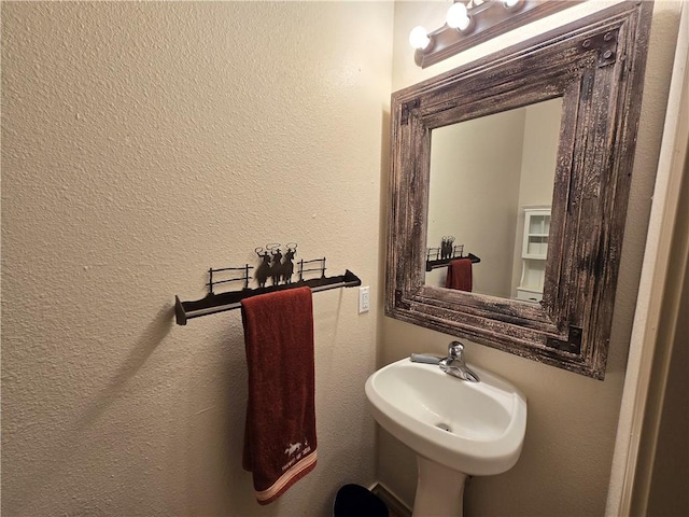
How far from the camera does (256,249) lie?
2.77ft

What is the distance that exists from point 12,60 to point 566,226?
1324 millimetres

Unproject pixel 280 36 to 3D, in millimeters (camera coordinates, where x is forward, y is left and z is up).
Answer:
(830, 197, 685)

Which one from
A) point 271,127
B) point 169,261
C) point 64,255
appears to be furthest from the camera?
point 271,127

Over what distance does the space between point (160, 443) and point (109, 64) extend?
0.93 metres

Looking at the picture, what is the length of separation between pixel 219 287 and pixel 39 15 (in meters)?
0.65

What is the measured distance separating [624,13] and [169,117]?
3.79 feet

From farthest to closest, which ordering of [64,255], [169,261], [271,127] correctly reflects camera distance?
[271,127] → [169,261] → [64,255]

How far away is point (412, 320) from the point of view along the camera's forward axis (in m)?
1.16

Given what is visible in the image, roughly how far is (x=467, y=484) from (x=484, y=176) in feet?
3.94

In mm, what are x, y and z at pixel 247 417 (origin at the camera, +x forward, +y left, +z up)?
(806, 292, -476)

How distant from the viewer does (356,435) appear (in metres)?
1.24

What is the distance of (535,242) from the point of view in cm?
88

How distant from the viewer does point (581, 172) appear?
2.47ft

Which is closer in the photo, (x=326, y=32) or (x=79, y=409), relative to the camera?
(x=79, y=409)

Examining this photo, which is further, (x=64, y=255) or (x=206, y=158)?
(x=206, y=158)

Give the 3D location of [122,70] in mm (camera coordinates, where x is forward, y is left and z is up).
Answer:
(596, 492, 416)

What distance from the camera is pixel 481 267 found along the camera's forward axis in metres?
1.02

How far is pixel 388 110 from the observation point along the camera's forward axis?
1.17 metres

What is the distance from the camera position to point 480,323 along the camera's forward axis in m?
0.96

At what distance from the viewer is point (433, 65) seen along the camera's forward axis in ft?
3.44

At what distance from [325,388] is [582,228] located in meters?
1.02

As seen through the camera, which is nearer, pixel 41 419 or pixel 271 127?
pixel 41 419
